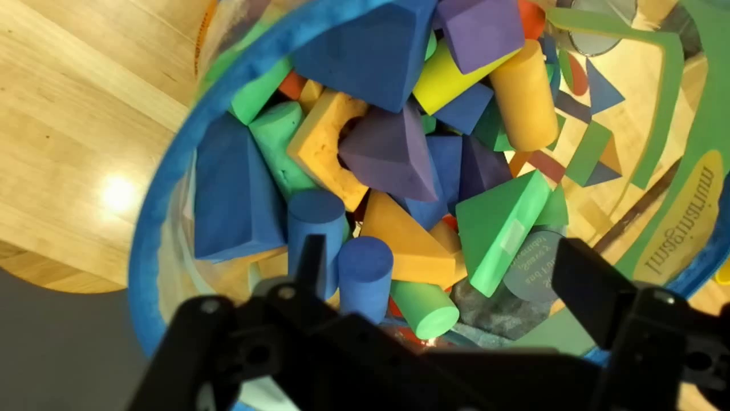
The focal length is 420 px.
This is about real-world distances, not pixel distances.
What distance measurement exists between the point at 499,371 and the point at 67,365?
1909 millimetres

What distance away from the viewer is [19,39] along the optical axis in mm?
321

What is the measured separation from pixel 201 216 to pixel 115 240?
0.222 m

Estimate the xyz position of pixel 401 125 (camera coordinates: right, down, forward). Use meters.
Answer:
(0.021, -0.050, 0.258)

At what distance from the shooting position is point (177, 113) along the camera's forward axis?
379 mm

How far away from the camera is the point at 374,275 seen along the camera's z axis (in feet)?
0.930

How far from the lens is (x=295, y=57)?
0.262 m

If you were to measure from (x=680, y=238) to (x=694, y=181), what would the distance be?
36 mm

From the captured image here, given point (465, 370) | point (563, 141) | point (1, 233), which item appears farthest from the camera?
point (1, 233)

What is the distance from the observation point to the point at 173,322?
3.89 inches

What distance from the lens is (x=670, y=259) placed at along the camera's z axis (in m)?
0.258

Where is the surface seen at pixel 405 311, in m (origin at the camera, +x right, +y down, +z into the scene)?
(0.032, 0.087, 0.347)

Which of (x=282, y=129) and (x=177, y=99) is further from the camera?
(x=177, y=99)

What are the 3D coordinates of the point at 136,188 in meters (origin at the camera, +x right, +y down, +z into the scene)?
(-0.219, -0.018, 0.397)

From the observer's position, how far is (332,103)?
26.9 cm

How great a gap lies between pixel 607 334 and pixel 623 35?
203 millimetres

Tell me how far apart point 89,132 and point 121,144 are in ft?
0.084

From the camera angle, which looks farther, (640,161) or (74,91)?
(74,91)

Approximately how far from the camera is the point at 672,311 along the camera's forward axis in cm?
10.8

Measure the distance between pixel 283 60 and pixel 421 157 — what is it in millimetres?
109

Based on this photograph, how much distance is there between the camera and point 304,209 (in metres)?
0.277

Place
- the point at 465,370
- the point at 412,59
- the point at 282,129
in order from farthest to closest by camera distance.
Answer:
the point at 282,129 → the point at 412,59 → the point at 465,370

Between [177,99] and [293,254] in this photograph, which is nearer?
[293,254]
